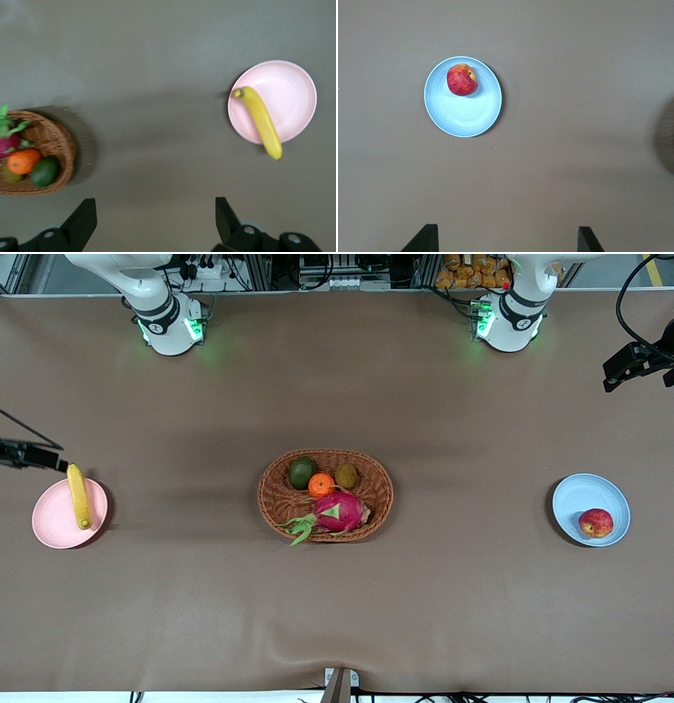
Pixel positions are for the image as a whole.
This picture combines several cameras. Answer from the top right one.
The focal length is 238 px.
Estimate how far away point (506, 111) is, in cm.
62.0
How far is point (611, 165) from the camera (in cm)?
63.2
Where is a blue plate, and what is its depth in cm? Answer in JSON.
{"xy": [466, 116], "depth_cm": 62.1}
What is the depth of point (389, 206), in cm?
70.5
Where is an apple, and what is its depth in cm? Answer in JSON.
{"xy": [461, 80], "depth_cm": 50.6}
